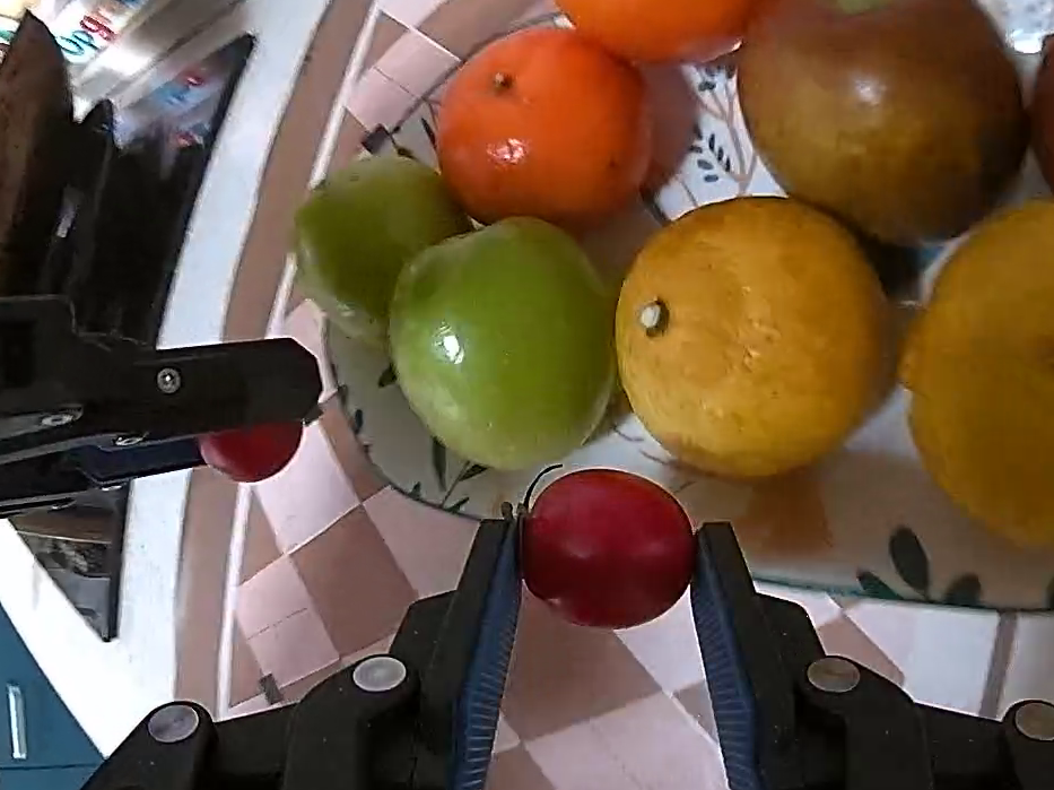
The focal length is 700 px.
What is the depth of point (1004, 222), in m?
0.101
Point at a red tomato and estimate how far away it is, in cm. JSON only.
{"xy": [604, 541], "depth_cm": 11.3}
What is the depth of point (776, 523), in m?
0.148
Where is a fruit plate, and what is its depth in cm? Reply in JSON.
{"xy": [862, 521], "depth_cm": 14.1}
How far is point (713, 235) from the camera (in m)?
0.126
